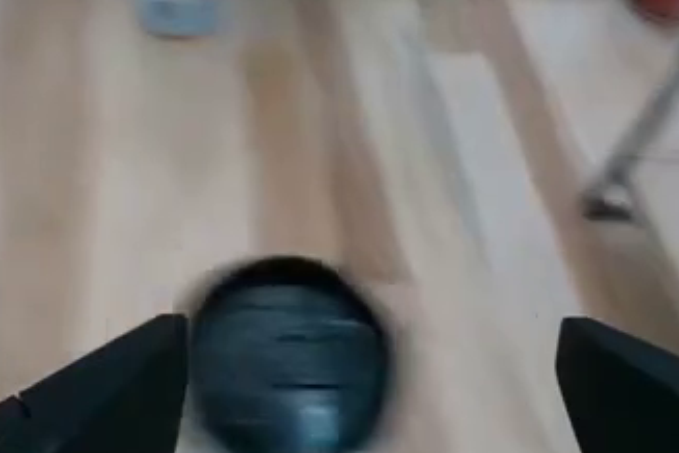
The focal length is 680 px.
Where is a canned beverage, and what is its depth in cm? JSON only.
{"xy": [289, 337], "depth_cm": 15.7}
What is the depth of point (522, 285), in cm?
36.8
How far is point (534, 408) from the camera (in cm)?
32.7
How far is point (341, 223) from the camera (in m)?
0.38
